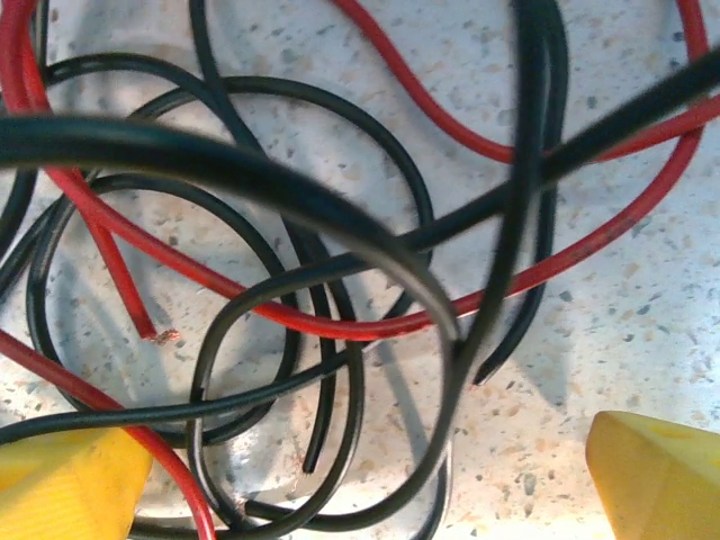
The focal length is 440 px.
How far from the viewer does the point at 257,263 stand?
9.2 centimetres

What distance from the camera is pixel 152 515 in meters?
0.10

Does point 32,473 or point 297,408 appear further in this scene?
point 297,408

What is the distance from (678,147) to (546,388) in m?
0.06

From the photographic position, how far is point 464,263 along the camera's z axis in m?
0.09

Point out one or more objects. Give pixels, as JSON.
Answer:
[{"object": "looping black cables", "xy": [225, 169]}]

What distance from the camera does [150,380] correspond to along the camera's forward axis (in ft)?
0.31

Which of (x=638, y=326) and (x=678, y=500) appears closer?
(x=678, y=500)

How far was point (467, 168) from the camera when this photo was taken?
0.296 ft

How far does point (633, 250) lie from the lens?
3.65 inches

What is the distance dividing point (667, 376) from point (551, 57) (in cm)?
7.2

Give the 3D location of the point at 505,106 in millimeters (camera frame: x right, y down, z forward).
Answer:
(29, -34, 89)

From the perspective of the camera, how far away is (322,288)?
0.295 feet

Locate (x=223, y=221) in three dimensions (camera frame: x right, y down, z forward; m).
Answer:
(-0.028, -0.011, 0.090)

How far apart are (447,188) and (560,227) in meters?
0.03

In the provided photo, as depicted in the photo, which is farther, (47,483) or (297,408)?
(297,408)

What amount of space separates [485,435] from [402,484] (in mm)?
21

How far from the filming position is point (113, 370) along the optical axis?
0.10 metres
